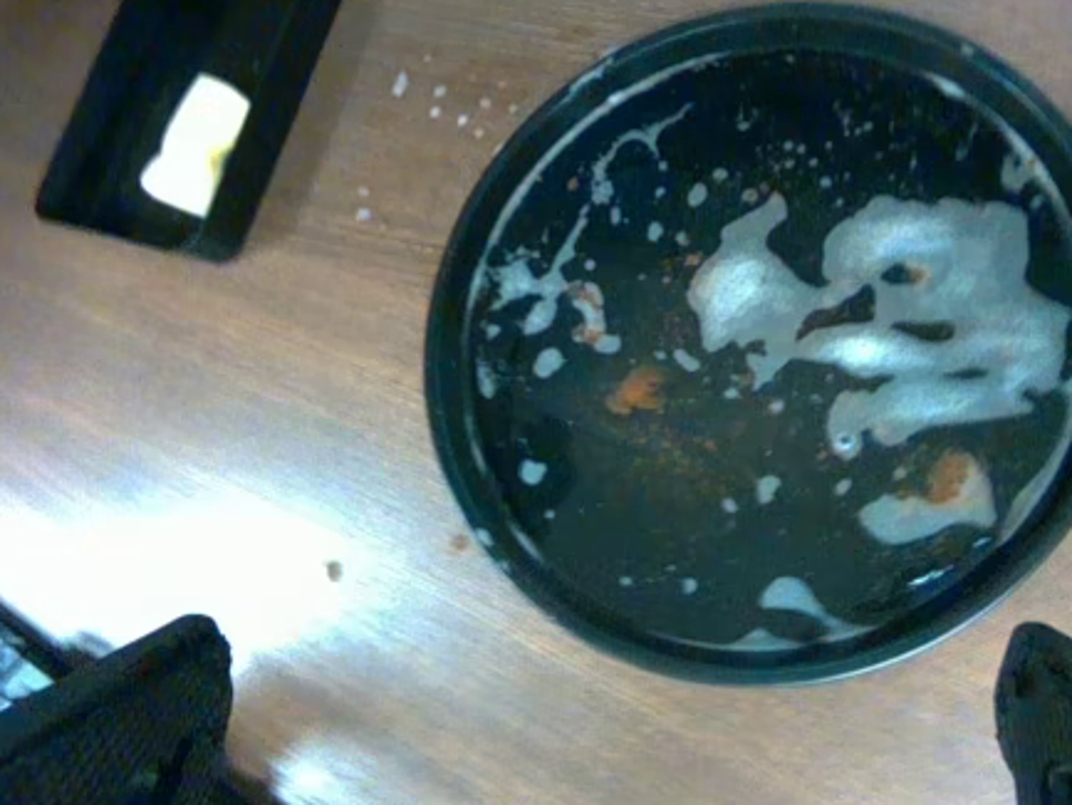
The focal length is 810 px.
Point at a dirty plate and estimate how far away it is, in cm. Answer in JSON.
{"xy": [783, 315], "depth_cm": 42.3}
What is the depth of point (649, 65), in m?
0.48
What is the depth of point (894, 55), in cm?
43.2
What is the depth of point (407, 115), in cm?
55.8
